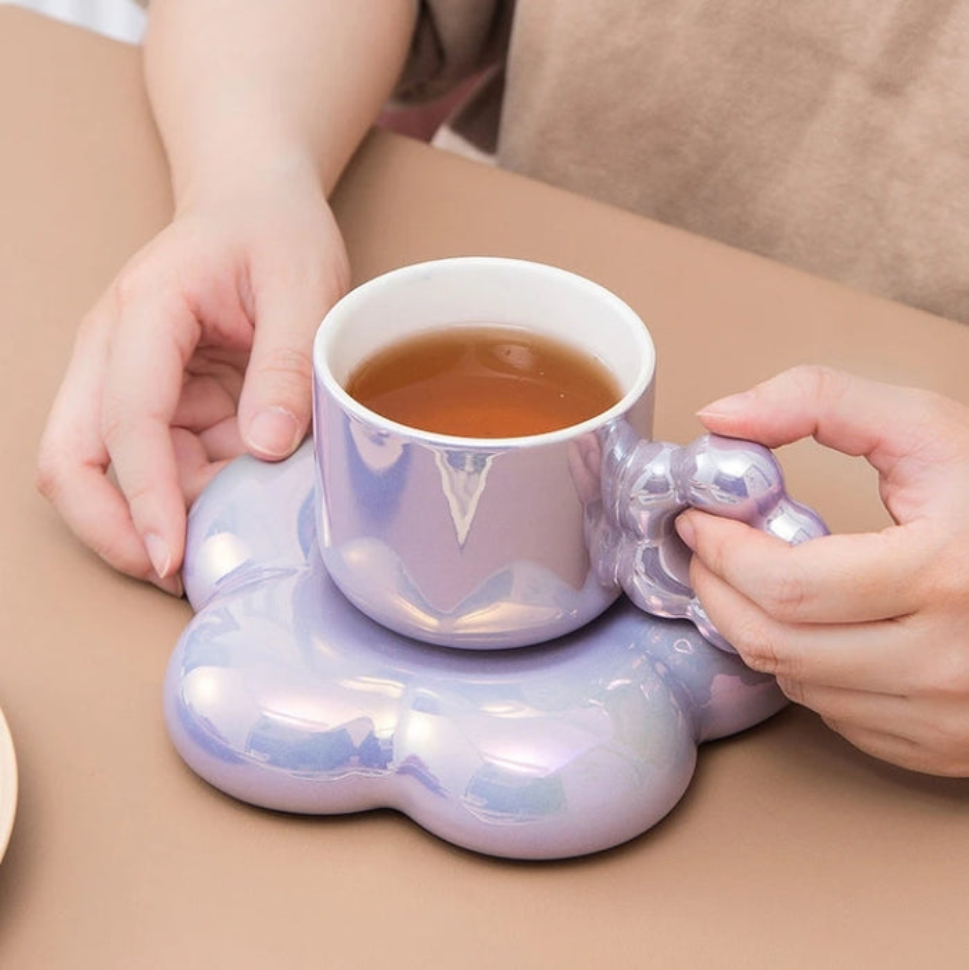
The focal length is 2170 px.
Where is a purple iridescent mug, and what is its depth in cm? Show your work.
Location: (517, 489)
Endpoints: (313, 415), (825, 531)
Size in the image = sqrt((825 - 313)**2 + (531 - 415)**2) = 525 px
True size ~ 12.8 cm
Distance from the camera = focal length * true size / size in the image = 2170 * 12.8 / 525 = 52.9 cm
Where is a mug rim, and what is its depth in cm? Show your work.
Location: (459, 439)
Endpoints: (315, 354), (653, 365)
Size in the image = sqrt((653 - 315)**2 + (365 - 354)**2) = 338 px
True size ~ 8.1 cm
Distance from the camera = focal length * true size / size in the image = 2170 * 8.1 / 338 = 52.0 cm
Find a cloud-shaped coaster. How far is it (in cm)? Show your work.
Location: (427, 703)
Endpoints: (186, 632), (693, 765)
Size in the image = sqrt((693 - 186)**2 + (765 - 632)**2) = 524 px
True size ~ 12.9 cm
Distance from the camera = focal length * true size / size in the image = 2170 * 12.9 / 524 = 53.4 cm
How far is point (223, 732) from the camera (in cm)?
53.0
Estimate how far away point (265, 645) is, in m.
0.542
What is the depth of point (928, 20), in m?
0.752
